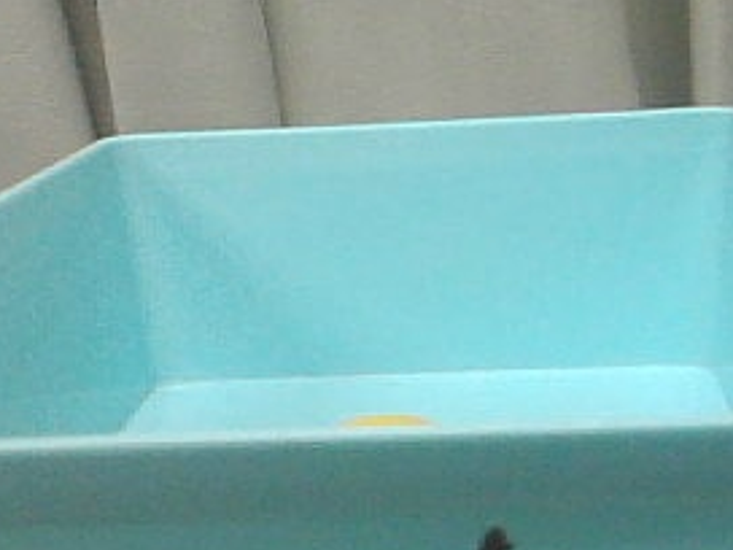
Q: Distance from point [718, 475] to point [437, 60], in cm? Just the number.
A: 49.8
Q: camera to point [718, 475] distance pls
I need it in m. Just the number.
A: 0.191
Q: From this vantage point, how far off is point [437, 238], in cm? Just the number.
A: 50.0
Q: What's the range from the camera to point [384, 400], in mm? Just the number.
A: 493
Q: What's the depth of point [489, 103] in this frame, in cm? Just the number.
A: 66.9
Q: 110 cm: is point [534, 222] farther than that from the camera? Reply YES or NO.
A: NO
